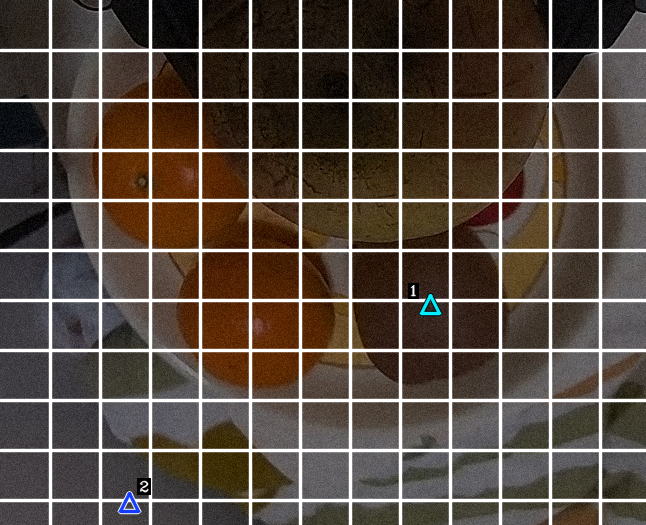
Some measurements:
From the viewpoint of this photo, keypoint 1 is 15.4cm away.
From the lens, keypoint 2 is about 66.6cm away.
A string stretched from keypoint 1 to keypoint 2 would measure 71.0cm.
